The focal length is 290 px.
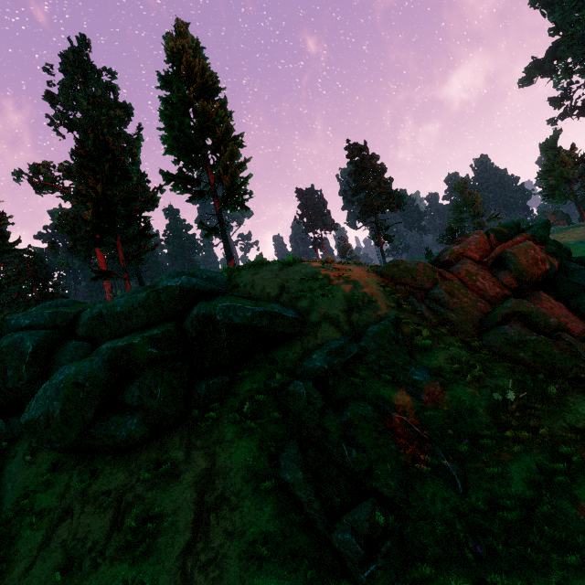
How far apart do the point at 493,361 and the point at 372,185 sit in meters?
36.5

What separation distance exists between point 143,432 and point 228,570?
144 inches

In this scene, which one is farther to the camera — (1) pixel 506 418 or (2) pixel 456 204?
(2) pixel 456 204

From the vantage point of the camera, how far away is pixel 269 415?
285 inches

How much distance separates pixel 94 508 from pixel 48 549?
4.14 feet

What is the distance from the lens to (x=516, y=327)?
29.3 ft

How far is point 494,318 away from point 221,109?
17225 millimetres

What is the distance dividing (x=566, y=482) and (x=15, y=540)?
1254 cm

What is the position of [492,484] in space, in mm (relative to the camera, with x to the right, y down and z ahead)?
(3961, 3816, 5801)

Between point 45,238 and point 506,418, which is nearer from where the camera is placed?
point 506,418

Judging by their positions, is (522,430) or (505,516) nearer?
(505,516)

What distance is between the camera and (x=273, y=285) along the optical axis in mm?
10898

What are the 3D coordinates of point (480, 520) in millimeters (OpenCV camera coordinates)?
(3397, 4124, 5289)

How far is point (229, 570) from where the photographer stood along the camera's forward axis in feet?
17.7

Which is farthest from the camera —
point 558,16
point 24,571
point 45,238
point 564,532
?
point 45,238

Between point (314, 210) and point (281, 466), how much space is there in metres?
72.4

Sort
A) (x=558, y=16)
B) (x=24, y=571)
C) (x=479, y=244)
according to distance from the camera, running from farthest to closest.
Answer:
(x=558, y=16) > (x=479, y=244) > (x=24, y=571)

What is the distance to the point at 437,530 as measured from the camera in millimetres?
5301

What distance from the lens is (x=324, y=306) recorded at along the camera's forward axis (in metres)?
9.77

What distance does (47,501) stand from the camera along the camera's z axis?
301 inches

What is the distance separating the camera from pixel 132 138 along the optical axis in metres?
37.8

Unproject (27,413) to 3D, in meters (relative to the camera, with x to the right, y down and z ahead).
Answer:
(-7.13, 3.26, 7.88)

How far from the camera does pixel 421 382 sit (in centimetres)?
765
